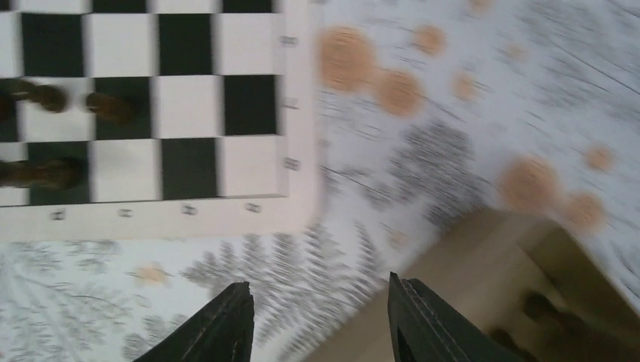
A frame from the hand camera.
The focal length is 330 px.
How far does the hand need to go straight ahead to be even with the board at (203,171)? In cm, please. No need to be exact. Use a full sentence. Only counting the approach direction, the board at (203,171) is forward of the fingertip plane by 10 centimeters.
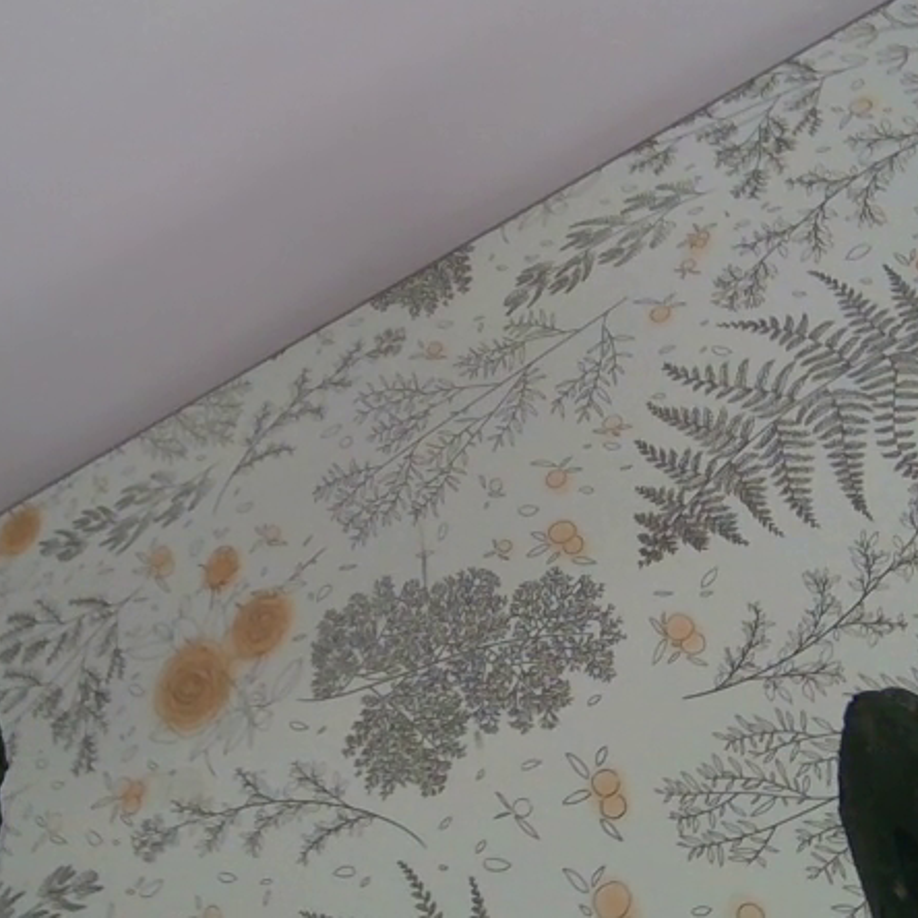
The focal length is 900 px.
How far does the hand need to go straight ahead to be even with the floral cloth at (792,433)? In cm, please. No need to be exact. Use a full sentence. Only counting the approach direction, the floral cloth at (792,433) is forward of the fingertip plane by 24 centimeters.
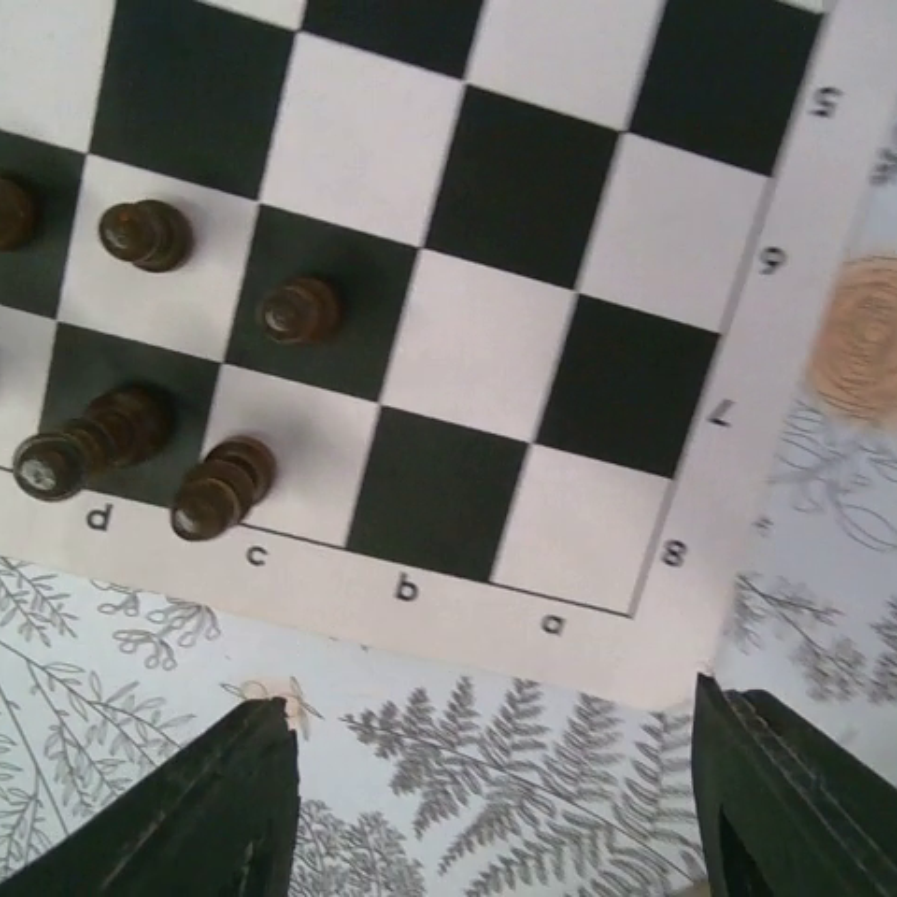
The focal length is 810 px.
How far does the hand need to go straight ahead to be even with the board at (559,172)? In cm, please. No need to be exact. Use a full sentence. Only counting the approach direction, the board at (559,172) is forward of the fingertip plane by 12 centimeters.
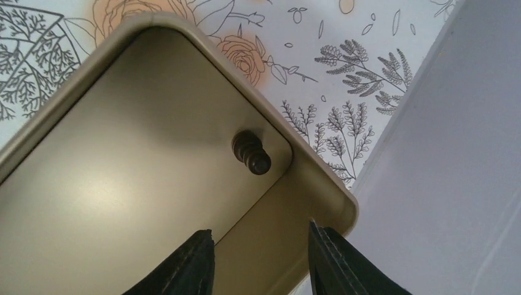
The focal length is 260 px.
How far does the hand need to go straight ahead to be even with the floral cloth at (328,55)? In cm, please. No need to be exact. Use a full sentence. Only counting the approach direction, the floral cloth at (328,55) is forward of the fingertip plane by 8 centimeters.
